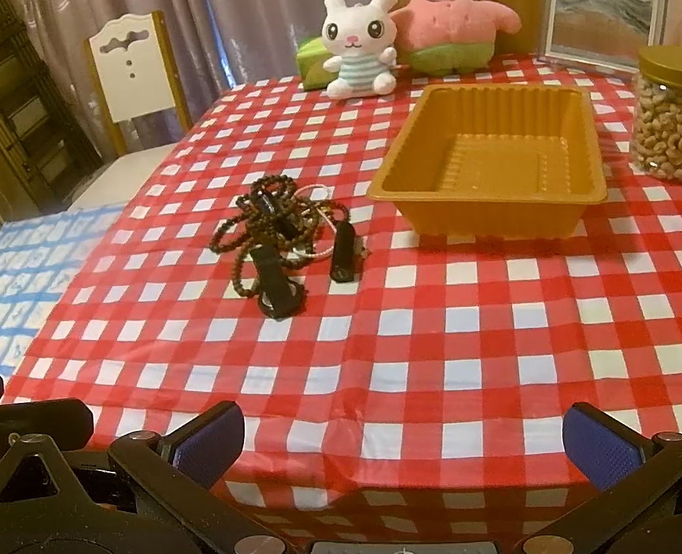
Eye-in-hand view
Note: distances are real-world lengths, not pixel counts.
how far the spot at pixel [252, 484] from the spot at pixel [603, 102]
about 65.7cm
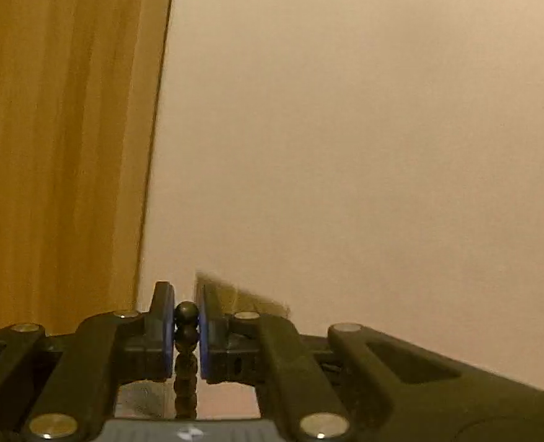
how far the spot at pixel [41, 302] from the spot at pixel [1, 382]
about 63.2cm
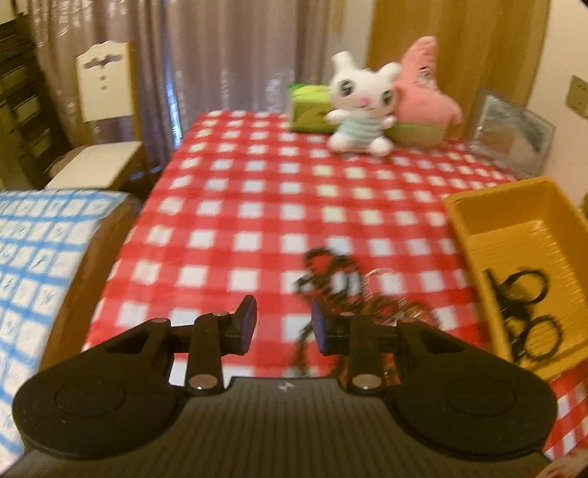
how far the spot at pixel [350, 48] from the spot at pixel [193, 143]
about 49.3cm
